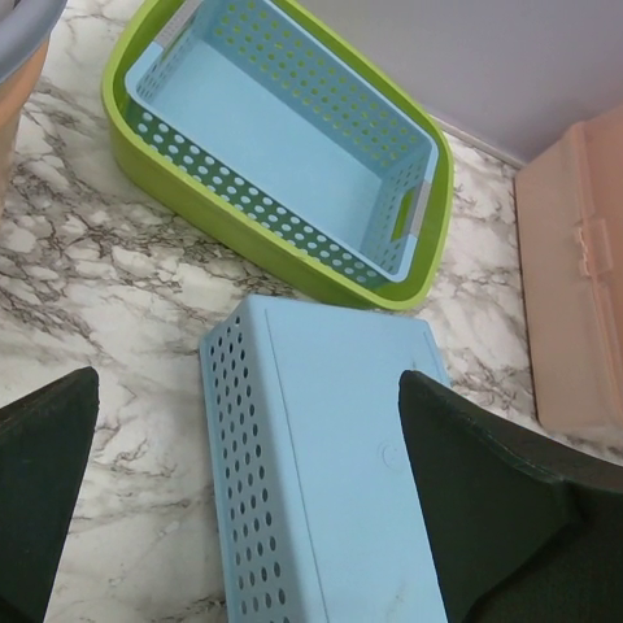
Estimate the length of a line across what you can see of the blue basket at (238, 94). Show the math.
Physical size ≈ 29.4 cm
Opposite edges: (159, 34), (417, 231)
Apparent size = √((417 − 159)² + (231 − 34)²) = 325 px
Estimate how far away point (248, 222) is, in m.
0.41
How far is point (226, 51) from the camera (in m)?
0.55
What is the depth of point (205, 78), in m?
0.54
